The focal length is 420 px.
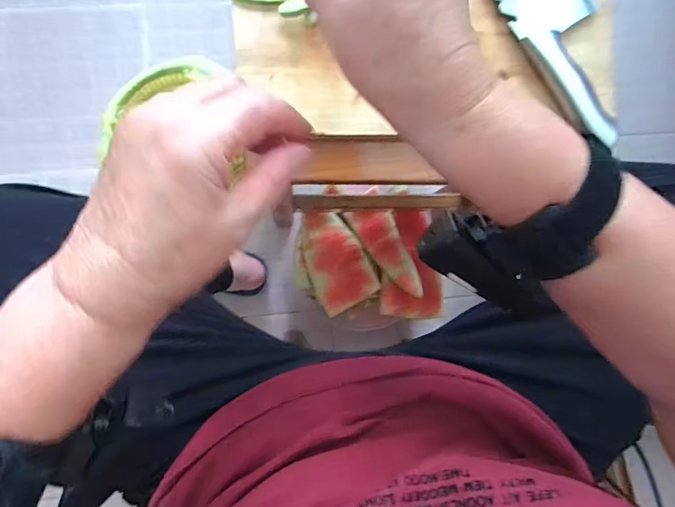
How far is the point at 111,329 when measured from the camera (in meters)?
0.17

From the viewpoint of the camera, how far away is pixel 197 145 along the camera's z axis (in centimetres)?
16.8

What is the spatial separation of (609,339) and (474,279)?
0.08 meters

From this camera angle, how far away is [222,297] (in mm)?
754

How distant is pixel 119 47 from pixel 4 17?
19.8 cm

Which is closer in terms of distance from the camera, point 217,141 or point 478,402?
point 217,141

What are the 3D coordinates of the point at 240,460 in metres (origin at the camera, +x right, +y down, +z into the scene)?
(-0.068, 0.144, 0.287)

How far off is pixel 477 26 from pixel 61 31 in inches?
30.72

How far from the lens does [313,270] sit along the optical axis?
71.6 centimetres

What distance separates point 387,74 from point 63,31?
0.87 m

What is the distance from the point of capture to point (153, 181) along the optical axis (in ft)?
0.54

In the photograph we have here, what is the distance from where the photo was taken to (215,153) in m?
0.17

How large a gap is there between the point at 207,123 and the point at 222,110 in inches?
0.43

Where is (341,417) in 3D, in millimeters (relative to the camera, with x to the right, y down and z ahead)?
(2, 115, 289)

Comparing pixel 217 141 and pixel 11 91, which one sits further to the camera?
pixel 11 91

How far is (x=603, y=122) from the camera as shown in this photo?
0.38 meters

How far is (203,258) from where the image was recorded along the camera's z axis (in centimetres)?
18.5

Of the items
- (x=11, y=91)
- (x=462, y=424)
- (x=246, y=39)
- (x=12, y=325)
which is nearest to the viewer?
(x=12, y=325)

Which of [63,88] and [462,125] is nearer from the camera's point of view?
[462,125]

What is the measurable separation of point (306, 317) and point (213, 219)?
66.4cm

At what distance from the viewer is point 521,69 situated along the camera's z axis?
0.39 m

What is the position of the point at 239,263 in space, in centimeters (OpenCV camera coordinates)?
(-16.4, 1.7, 69.4)

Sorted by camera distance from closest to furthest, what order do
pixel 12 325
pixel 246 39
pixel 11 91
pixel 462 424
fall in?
pixel 12 325 → pixel 462 424 → pixel 246 39 → pixel 11 91
